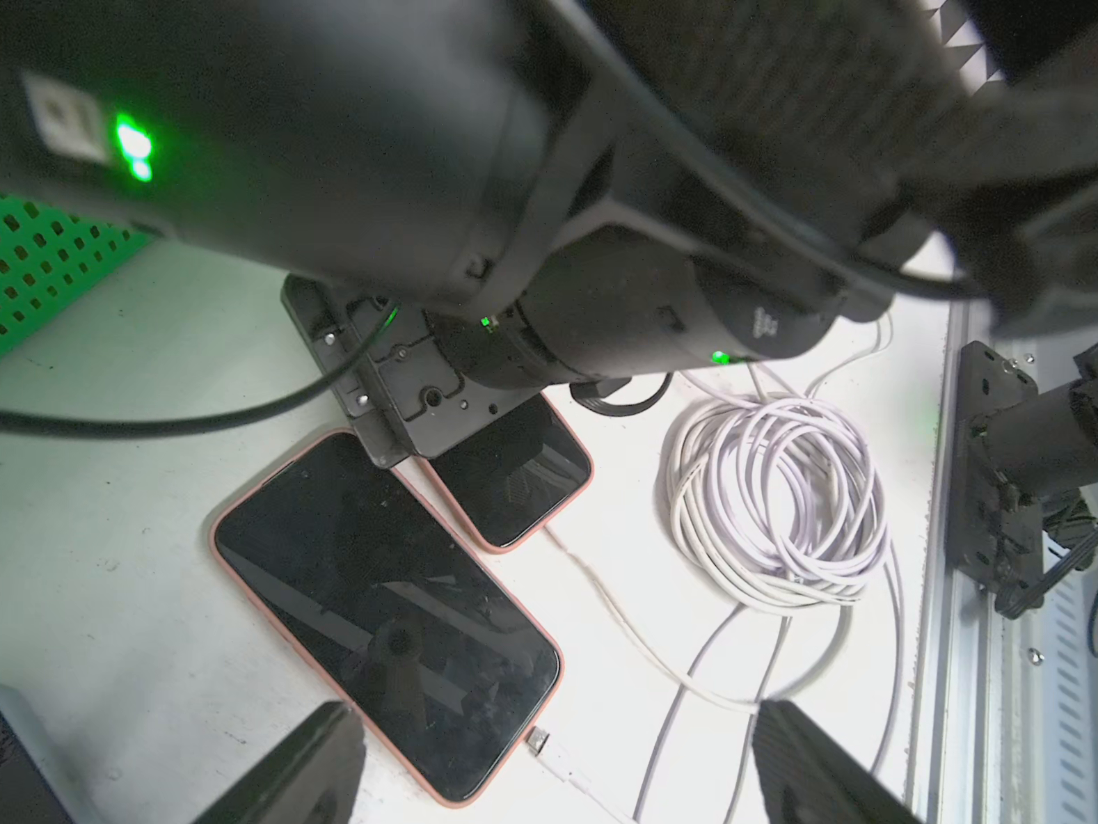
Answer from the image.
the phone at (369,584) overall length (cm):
14.8
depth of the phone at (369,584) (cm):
19.7
